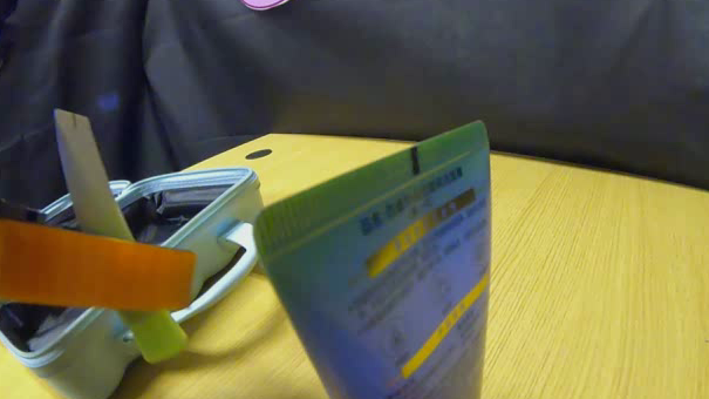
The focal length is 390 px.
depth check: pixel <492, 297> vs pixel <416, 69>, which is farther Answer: pixel <416, 69>
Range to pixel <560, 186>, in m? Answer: 0.45
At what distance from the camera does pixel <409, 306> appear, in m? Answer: 0.07
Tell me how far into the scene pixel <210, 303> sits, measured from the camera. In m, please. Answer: 0.25
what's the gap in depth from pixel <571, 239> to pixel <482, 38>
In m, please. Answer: 0.19
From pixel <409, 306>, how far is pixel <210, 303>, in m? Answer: 0.22
